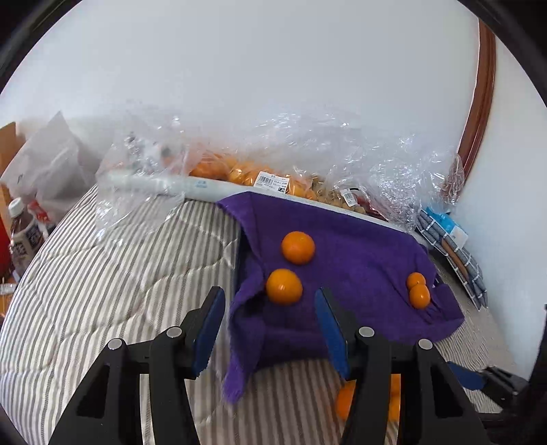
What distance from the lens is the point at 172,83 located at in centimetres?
30.2

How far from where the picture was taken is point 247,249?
21.5 centimetres

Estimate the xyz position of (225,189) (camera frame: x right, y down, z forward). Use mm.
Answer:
(-65, -69, 295)

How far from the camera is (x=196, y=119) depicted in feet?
1.176

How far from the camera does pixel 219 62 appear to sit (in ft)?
0.967

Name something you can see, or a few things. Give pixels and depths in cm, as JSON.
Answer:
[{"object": "purple towel", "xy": [348, 260], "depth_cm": 28.0}, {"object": "striped bed cover", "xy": [120, 267], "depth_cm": 17.8}]

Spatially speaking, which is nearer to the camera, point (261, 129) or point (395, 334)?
point (395, 334)

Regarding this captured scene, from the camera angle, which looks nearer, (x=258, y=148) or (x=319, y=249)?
(x=319, y=249)

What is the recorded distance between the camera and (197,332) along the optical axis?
0.076 metres

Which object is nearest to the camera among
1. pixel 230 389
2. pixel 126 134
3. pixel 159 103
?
pixel 230 389

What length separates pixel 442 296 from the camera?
9.58 inches

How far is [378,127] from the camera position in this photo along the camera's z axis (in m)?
0.407

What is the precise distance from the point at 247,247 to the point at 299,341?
111mm

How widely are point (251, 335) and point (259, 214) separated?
7.23 inches

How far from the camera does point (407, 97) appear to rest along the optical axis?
36.1 centimetres

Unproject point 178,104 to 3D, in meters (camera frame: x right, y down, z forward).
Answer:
(-0.185, -0.268, 0.332)

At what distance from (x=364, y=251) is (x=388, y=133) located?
304mm

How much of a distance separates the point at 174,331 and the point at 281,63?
456mm
